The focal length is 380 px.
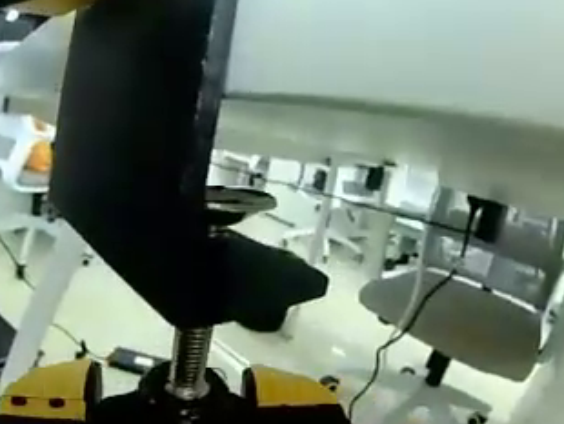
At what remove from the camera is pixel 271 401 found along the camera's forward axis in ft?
0.279

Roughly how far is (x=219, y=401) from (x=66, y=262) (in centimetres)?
68.0

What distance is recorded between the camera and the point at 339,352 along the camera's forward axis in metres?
1.419

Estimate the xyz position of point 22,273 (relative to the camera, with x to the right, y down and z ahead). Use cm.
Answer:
(-101.3, 27.4, 126.8)

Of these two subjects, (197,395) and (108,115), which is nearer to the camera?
(108,115)

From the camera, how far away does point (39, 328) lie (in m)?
0.660

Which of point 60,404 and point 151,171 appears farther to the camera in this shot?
point 60,404

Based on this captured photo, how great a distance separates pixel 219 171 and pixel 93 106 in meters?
3.923

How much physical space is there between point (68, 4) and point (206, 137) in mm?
43

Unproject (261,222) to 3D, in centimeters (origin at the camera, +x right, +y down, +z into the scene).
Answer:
(-17.3, 9.0, 320.6)

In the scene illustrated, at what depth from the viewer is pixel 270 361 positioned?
1.261 meters

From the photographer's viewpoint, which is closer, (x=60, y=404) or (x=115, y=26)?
(x=115, y=26)

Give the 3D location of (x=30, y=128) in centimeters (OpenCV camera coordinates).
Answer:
(-90.4, -30.2, 115.3)

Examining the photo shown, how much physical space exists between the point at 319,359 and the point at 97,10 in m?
1.416

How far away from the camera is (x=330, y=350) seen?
4.681ft

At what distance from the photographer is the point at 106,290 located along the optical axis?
57.94 inches

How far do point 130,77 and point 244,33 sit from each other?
2.0 cm

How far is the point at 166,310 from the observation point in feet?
0.142

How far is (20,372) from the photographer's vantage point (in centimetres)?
67.2

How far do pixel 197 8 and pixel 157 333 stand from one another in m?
1.363

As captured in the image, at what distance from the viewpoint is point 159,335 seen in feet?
4.092
